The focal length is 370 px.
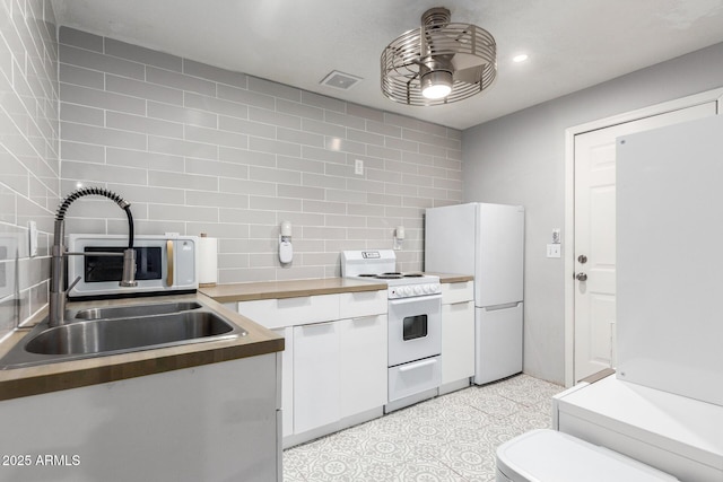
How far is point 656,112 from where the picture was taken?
2.47 meters

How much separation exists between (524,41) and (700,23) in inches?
35.1

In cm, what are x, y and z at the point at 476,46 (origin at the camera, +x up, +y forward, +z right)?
(94, 182, 56)

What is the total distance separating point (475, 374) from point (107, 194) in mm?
2778

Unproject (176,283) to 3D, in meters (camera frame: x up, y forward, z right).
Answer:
(-0.23, 2.02, -1.00)

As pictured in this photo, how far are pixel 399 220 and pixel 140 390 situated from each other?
8.90 feet

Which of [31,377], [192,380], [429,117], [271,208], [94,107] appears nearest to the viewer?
[31,377]

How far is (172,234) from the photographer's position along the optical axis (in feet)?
7.07

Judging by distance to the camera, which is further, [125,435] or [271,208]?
[271,208]

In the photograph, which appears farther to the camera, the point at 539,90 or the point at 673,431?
the point at 539,90

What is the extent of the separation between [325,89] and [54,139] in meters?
1.73

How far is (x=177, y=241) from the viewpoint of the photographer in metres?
2.05

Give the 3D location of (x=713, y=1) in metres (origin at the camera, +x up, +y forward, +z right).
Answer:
(1.17, 1.83, 1.72)

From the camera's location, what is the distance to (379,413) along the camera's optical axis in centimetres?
250

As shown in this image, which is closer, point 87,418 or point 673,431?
point 87,418

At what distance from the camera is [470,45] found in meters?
1.80

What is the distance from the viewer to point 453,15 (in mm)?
1928

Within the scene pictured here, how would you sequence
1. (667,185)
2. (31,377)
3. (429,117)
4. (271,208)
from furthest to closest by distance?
(429,117) → (271,208) → (667,185) → (31,377)

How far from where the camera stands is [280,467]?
104 centimetres

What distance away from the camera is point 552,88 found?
2.85 meters

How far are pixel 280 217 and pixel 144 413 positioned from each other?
1.96 meters

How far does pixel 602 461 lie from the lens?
40.1 inches

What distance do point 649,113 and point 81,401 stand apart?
328cm
